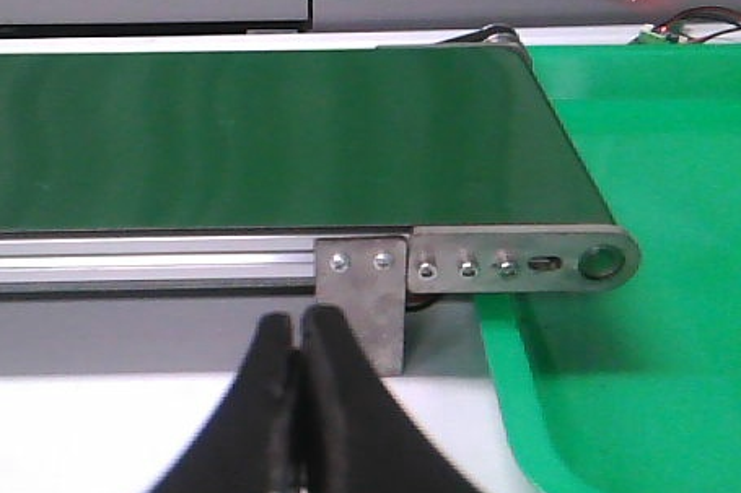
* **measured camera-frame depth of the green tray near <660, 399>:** 30 centimetres
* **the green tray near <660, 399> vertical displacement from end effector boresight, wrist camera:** down 12 centimetres
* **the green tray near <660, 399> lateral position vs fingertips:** right 13 centimetres
